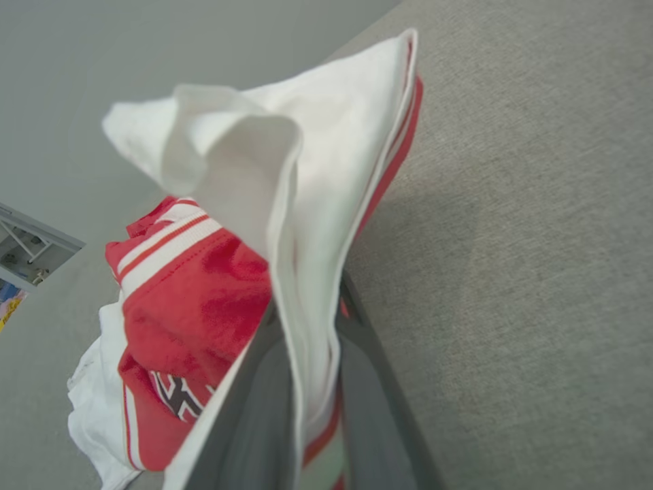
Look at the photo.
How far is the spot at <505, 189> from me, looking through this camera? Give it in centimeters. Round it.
15 cm.
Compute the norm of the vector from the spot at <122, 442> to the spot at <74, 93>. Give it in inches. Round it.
23 in.
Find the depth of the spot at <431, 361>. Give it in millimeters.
137 mm.
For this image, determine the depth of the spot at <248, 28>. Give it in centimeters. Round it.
48 cm.
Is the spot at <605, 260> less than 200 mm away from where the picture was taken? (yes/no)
Yes.
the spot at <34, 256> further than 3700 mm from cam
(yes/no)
No.
